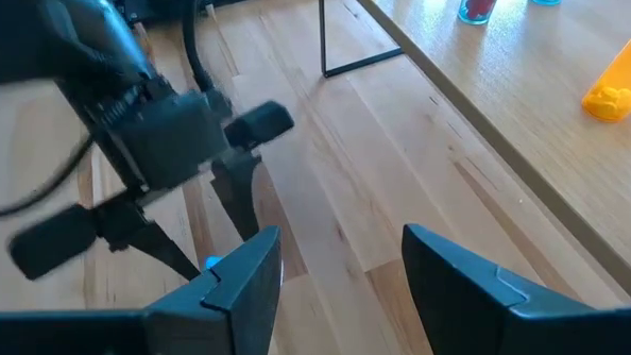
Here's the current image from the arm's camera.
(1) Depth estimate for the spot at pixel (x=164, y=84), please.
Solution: Approximately 7.9 inches.
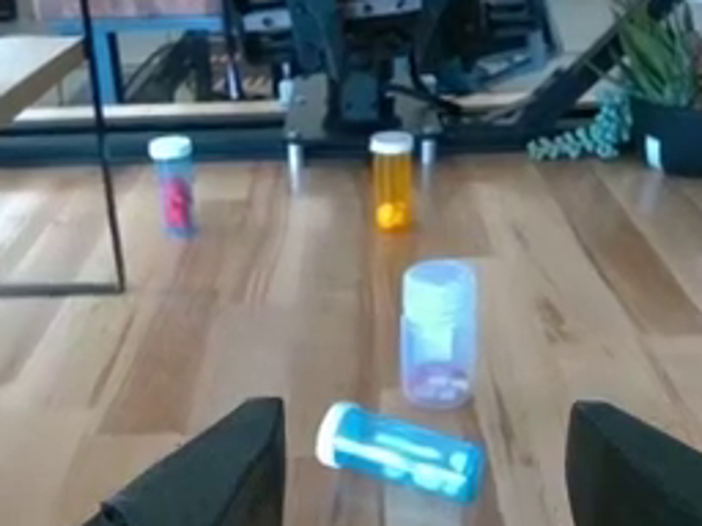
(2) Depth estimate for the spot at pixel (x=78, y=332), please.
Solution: Approximately 19.0 inches.
